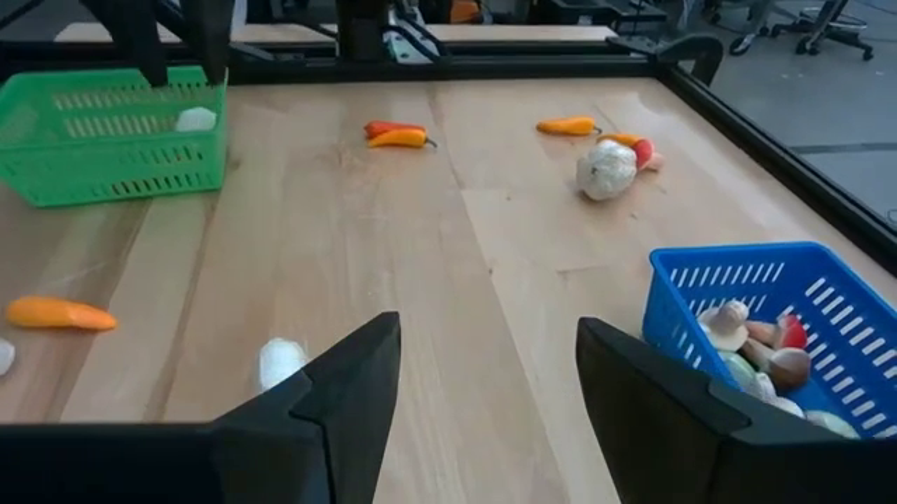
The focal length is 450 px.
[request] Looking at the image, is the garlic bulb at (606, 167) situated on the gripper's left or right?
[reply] Right
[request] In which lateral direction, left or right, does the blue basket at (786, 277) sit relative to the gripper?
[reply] Right
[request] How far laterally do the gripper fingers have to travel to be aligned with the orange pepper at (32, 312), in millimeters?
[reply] Left 242 millimeters
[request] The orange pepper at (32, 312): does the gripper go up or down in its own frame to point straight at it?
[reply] Down
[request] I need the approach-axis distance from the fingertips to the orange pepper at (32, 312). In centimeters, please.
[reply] 12.4 centimeters
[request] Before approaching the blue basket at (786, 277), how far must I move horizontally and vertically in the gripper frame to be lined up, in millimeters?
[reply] Right 191 millimeters / down 53 millimeters
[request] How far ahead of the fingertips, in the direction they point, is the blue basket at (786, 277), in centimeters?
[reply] 15.4 centimeters
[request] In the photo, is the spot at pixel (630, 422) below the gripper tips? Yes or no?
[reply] Yes
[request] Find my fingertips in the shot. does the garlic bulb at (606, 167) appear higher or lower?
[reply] Higher
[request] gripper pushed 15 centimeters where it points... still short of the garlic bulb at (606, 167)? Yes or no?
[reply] Yes
